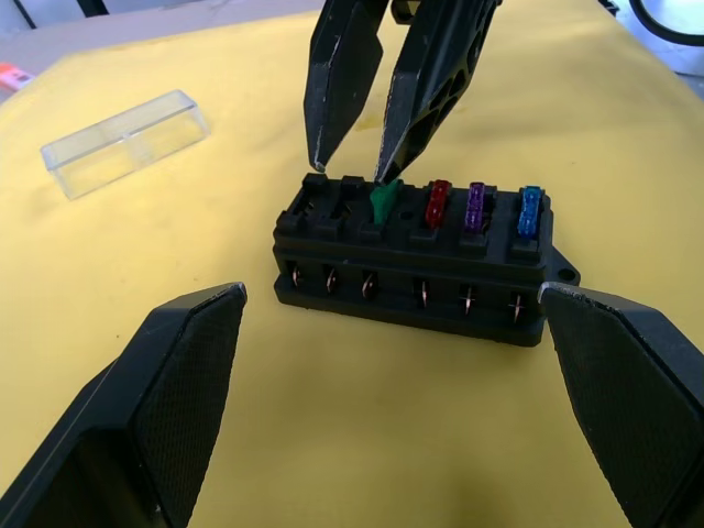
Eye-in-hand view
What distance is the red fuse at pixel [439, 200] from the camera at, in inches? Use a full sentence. The red fuse at pixel [439, 200] is at a depth of 5.6 in.
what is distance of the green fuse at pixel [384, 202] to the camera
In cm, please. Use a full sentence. The z-distance from the camera to the green fuse at pixel [384, 202] is 15.0 cm.
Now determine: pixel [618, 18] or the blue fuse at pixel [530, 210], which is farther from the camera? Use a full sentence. Of pixel [618, 18] and the blue fuse at pixel [530, 210], the more remote from the camera is pixel [618, 18].
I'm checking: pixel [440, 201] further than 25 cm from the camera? no
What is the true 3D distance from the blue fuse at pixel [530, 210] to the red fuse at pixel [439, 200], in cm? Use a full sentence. The real-world distance between the blue fuse at pixel [530, 210] and the red fuse at pixel [439, 200] is approximately 2.9 cm.
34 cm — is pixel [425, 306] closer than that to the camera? yes
